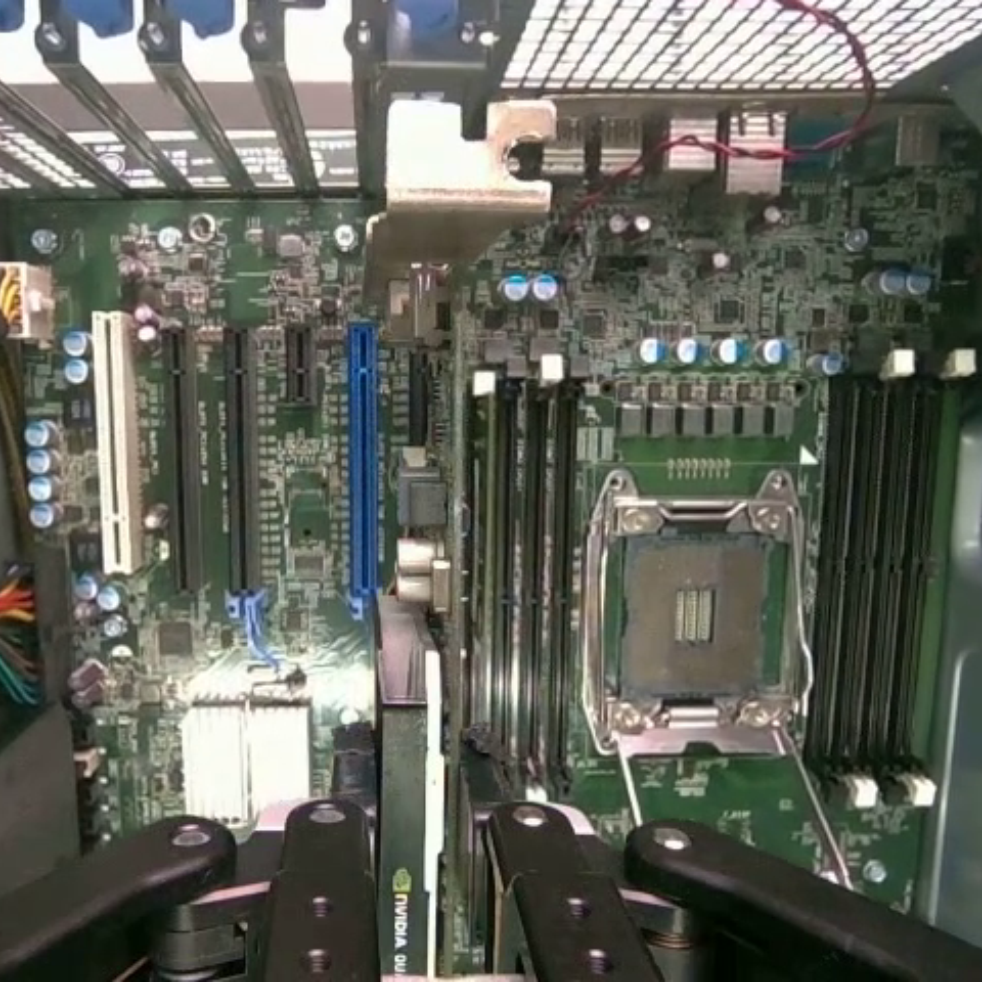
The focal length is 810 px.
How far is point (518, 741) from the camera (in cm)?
28.6
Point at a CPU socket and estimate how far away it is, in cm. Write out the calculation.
Location: (694, 625)
Edge pixels: (696, 498), (696, 741)
Size in the image = 741 - 498 = 243 px
Real size: about 8.5 cm
Distance = focal length * real size / size in the image = 810 * 8.5 / 243 = 28.3 cm
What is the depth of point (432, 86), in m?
0.170
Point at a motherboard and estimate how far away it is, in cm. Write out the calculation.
Location: (645, 444)
Edge pixels: (70, 573), (948, 518)
Size in the image = sqrt((948 - 70)^2 + (573 - 518)^2) = 880 px
Real size: about 30.7 cm
Distance = focal length * real size / size in the image = 810 * 30.7 / 880 = 28.3 cm
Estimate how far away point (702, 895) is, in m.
0.088
